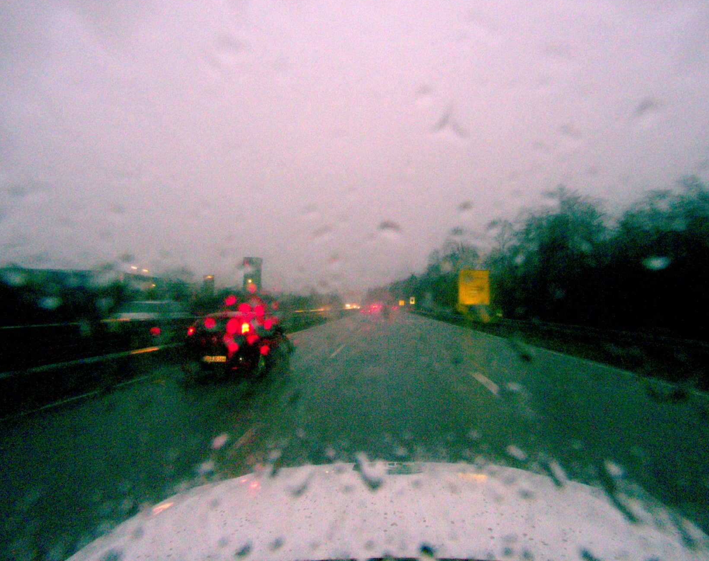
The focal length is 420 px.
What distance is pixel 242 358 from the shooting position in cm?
790

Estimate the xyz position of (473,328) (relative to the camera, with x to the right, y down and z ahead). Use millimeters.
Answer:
(12048, 4747, 41317)

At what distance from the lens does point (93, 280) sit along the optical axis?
5970cm

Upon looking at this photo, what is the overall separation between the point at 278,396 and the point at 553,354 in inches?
349

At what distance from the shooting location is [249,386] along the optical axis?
25.9ft

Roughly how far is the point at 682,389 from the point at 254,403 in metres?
7.53

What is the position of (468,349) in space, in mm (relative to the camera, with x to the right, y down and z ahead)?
(11503, 6831, 41268)

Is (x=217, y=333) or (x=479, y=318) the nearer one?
(x=217, y=333)

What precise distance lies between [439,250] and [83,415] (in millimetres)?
38745

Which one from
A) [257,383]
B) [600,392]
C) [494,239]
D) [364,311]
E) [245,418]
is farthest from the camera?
[364,311]

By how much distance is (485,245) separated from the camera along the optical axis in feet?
136

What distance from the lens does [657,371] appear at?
31.5 feet

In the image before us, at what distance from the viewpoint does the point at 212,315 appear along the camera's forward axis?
7670 millimetres

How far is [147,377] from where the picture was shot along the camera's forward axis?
739 centimetres

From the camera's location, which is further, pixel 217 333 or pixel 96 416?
pixel 217 333

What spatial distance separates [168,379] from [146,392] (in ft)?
1.40

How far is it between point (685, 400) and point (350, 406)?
17.5 feet

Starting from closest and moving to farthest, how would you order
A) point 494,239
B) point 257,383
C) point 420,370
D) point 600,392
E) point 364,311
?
point 600,392 < point 257,383 < point 420,370 < point 494,239 < point 364,311

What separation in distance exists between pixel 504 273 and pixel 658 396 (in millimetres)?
35896

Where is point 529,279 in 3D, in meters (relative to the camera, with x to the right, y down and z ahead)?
(17.27, -0.16, 40.13)

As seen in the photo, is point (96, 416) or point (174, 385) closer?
point (96, 416)

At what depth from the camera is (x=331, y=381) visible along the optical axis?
8.50 metres

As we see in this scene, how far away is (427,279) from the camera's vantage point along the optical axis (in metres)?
42.5
